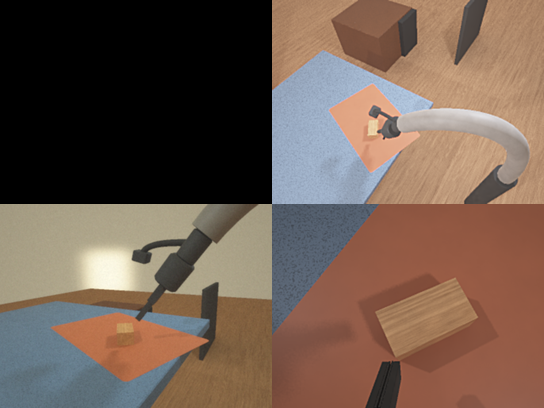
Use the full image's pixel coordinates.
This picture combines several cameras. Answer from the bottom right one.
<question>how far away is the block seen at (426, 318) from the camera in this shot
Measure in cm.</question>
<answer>~16.9 centimeters</answer>
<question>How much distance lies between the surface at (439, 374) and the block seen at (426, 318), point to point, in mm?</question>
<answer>~56 millimeters</answer>
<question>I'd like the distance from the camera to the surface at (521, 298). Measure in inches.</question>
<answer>~8.1 inches</answer>
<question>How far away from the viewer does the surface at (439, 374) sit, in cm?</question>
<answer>~18.4 centimeters</answer>
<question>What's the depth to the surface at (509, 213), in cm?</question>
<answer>~24.2 centimeters</answer>
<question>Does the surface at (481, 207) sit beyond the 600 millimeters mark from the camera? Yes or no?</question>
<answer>no</answer>
